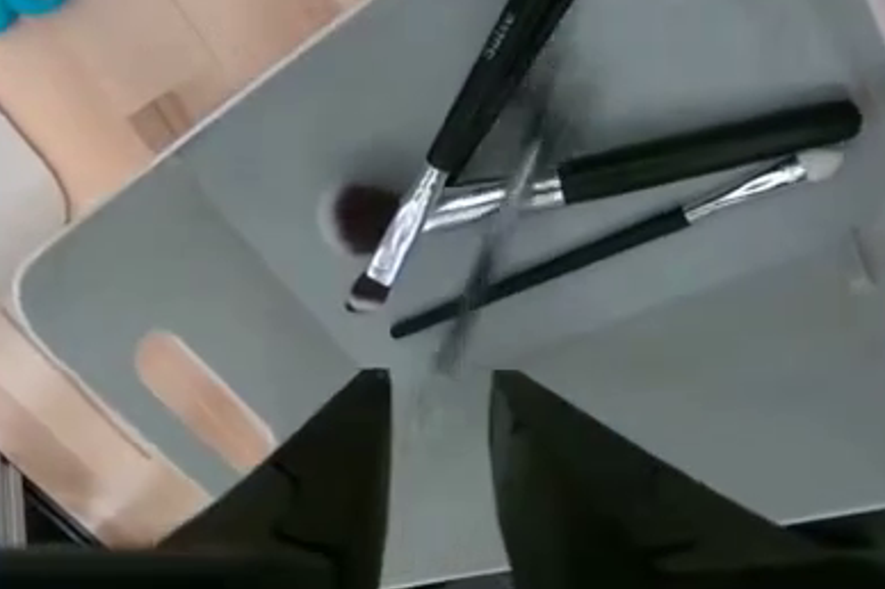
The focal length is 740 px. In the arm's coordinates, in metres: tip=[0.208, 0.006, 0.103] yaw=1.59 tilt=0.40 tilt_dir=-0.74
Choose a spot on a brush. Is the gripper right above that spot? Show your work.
Brush: pixel (806, 167)
Where the gripper would land: (532, 91)
Gap right in the picture: about 0.071 m
Gap up in the picture: about -0.011 m
Picture right, in the arm's axes = (cos(yaw), sin(yaw)) = (cos(1.59), sin(1.59)) = (-0.019, 1.000)
Picture up, in the arm's axes = (-sin(yaw), cos(yaw)) = (-1.000, -0.019)
Move = gap right * picture right + gap up * picture up = 0.071 * (-0.019, 1.000) + (-0.011) * (-1.000, -0.019) = (0.010, 0.071) m
New position = tip + move = (0.208, 0.006) + (0.010, 0.071) = (0.218, 0.077) m
Length of the move = sqrt(0.010^2 + 0.071^2) = 0.072 m
Lined up (within 0.02 m)? 0.072 >= 0.02, so no
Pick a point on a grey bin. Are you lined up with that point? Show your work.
Grey bin: pixel (815, 348)
Where the gripper would land: (532, 91)
Gap right in the picture: about 0.078 m
Gap up in the picture: about -0.044 m
Picture right, in the arm's axes = (cos(yaw), sin(yaw)) = (cos(1.59), sin(1.59)) = (-0.019, 1.000)
Picture up, in the arm's axes = (-sin(yaw), cos(yaw)) = (-1.000, -0.019)
Move = gap right * picture right + gap up * picture up = 0.078 * (-0.019, 1.000) + (-0.044) * (-1.000, -0.019) = (0.043, 0.079) m
New position = tip + move = (0.208, 0.006) + (0.043, 0.079) = (0.251, 0.085) m
Length of the move = sqrt(0.043^2 + 0.079^2) = 0.090 m
Lined up (within 0.02 m)? 0.090 >= 0.02, so no
